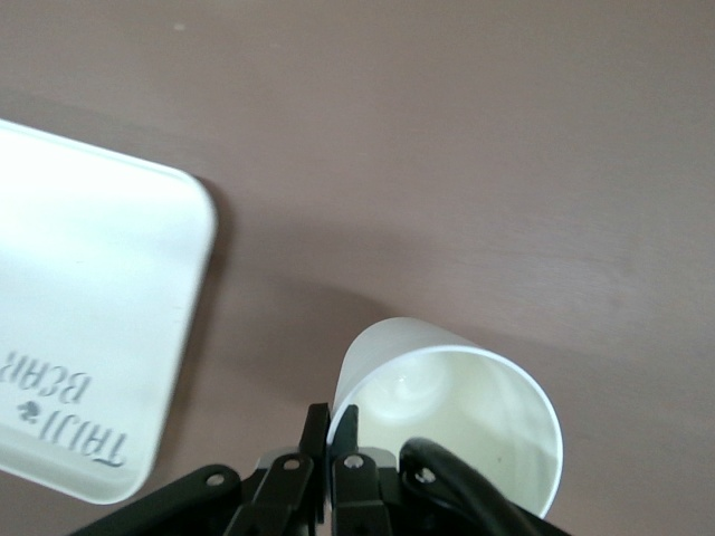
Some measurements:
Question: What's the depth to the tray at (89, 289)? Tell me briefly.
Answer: It's about 11.1 in away.

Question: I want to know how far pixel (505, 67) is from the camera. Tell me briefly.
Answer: 10.0 in, roughly.

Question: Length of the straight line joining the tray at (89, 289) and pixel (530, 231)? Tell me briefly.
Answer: Somewhere around 11.1 in.

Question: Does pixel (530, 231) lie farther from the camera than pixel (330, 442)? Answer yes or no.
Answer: yes

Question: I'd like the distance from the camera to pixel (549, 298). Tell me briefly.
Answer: The depth is 10.0 in.

